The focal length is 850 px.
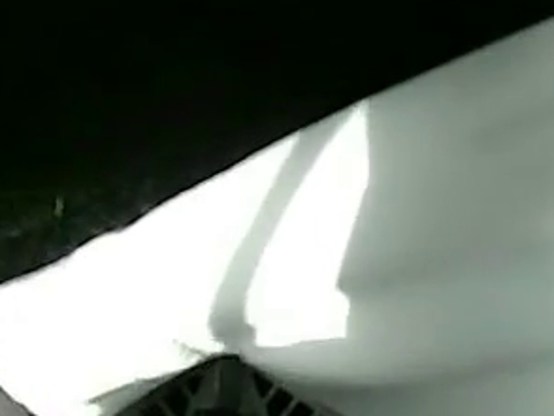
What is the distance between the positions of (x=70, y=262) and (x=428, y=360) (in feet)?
0.184

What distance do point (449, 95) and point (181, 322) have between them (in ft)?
0.166

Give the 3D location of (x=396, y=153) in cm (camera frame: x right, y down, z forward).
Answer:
(1.7, -0.8, 12.0)

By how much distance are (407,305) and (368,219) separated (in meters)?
0.016

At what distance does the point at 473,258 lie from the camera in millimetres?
126

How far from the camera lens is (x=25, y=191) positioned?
4.48 inches

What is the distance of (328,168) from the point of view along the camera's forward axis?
119 mm

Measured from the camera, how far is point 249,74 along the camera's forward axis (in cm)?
11.1

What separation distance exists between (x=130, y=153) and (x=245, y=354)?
0.119 ft

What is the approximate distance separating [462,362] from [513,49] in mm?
49

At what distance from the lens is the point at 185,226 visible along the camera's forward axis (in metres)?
0.121

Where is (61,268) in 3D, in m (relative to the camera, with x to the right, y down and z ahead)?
(-0.030, 0.008, 0.120)

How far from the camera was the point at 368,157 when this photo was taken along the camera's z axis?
119mm

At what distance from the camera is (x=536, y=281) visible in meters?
0.129

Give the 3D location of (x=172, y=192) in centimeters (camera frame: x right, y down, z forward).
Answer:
(-1.4, -0.2, 11.8)

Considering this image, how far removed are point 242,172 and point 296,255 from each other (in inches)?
0.60

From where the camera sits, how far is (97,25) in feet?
0.343

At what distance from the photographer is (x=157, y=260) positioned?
12.3 centimetres
